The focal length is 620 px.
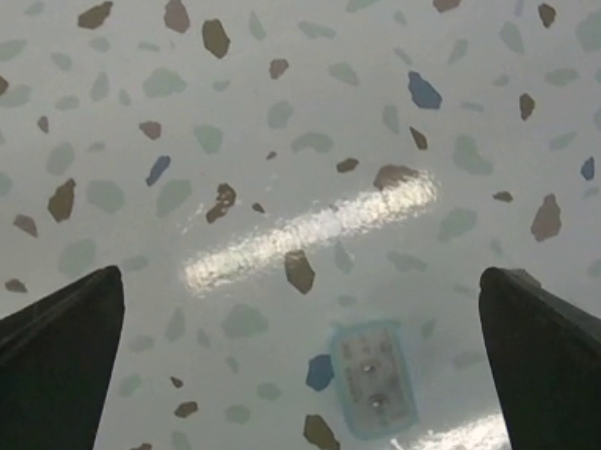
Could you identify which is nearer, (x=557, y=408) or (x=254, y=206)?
(x=557, y=408)

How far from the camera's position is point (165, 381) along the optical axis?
274mm

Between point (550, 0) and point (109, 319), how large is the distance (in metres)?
0.265

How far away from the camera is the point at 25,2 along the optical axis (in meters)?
0.302

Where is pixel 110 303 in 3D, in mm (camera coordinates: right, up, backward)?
(-43, -18, -142)

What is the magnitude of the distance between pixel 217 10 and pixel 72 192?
112 mm

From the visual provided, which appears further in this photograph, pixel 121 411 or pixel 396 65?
pixel 396 65

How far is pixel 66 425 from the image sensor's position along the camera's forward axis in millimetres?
117

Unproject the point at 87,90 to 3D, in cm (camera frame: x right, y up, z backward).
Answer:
(-10.2, 6.5, -29.5)

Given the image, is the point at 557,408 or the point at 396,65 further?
the point at 396,65

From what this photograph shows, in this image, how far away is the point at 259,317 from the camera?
0.912 ft

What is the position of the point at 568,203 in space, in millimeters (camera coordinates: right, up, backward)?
(124, 10, -284)

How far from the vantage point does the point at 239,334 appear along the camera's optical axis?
0.277 metres

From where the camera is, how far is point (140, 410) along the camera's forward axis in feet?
0.894

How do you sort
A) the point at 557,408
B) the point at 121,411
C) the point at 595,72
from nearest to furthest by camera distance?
the point at 557,408
the point at 121,411
the point at 595,72

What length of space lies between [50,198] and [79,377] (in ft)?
0.605

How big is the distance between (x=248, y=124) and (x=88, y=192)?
0.081 m

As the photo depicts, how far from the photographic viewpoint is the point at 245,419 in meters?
0.271

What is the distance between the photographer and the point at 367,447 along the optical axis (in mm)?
269

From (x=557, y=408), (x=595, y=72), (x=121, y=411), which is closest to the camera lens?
(x=557, y=408)

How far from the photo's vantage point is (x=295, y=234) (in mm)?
283

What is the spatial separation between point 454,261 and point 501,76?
3.66 inches

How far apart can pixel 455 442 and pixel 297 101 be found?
6.70 inches
